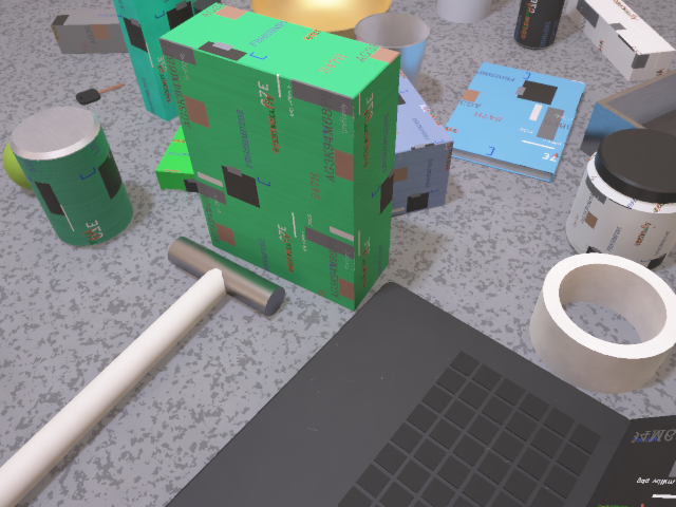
Distance of the point at (63, 248) relative to the point at (594, 75)?
1) 25.4 in
2) 36.4 in
Answer: 1)
Please report the distance between the lens and the key @ (94, 94).
1) 17.4 in
2) 28.7 in
Answer: 2)
Estimate the camera's range to the box @ (289, 145).
1) 4.5 in
2) 8.4 in
3) 15.8 in
Answer: 3)
So how far away from us is the point at (640, 50) in this picture?
1) 27.6 in
2) 59.7 in
3) 12.8 in
4) 129.0 in
Answer: 1)
Which is closer: the point at (63, 248), the hammer @ (137, 361)?
1) the point at (63, 248)
2) the hammer @ (137, 361)
Answer: 2)
closest to cam between the point at (448, 120) and the point at (443, 487)?
1) the point at (448, 120)
2) the point at (443, 487)
Answer: 2)
